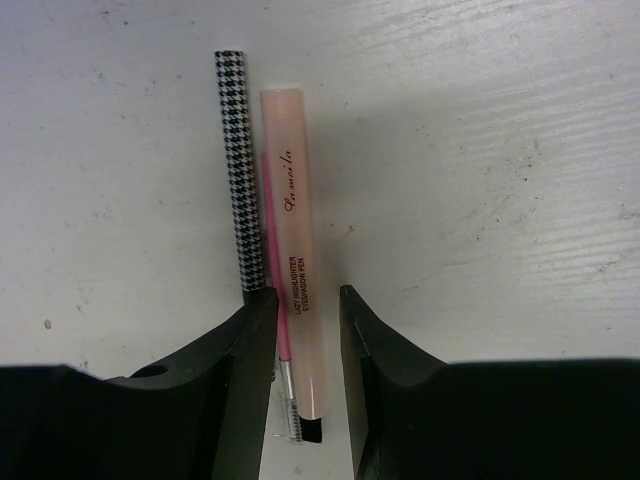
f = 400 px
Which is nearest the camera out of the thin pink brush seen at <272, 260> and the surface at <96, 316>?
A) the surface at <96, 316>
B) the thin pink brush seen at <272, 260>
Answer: B
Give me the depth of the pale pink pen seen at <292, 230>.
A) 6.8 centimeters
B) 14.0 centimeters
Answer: B
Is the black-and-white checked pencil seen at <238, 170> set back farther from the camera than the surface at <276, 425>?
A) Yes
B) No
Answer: B
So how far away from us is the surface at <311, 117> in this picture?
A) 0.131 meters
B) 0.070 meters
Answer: A
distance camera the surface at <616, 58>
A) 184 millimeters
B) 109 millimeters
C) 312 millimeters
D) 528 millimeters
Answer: B
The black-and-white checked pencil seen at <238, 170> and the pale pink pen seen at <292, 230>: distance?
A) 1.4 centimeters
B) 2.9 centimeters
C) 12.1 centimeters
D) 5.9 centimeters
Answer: B
